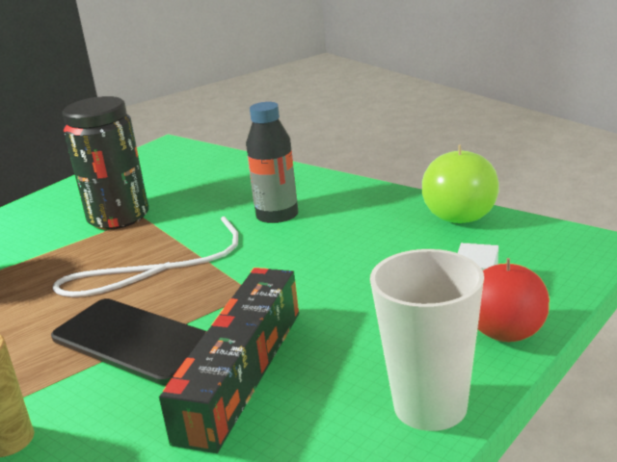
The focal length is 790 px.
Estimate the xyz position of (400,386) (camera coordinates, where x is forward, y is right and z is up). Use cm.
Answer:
(53.8, 6.2, -10.5)

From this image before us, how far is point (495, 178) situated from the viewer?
790 mm

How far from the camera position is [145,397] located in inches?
23.96

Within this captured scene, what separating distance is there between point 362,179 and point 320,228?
0.130 metres

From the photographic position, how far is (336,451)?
537mm

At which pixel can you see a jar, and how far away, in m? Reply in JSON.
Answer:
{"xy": [105, 162], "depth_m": 0.840}

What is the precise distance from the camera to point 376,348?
2.092ft

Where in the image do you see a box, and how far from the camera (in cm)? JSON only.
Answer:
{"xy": [229, 361], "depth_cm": 56.4}

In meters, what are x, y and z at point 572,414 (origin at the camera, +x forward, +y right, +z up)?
(1.805, 0.597, -0.416)

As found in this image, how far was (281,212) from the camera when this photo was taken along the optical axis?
854mm

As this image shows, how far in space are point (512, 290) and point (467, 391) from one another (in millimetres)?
96

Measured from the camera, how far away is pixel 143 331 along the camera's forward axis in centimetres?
67.6

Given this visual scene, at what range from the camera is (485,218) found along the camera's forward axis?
0.822m

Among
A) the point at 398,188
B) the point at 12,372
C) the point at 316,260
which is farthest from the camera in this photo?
the point at 398,188

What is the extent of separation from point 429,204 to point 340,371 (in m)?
0.252

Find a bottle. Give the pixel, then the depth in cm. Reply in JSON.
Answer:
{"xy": [271, 166], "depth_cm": 82.8}

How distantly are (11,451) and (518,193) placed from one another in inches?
98.39

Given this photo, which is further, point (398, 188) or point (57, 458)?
point (398, 188)

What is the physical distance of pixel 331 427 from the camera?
55.9 centimetres
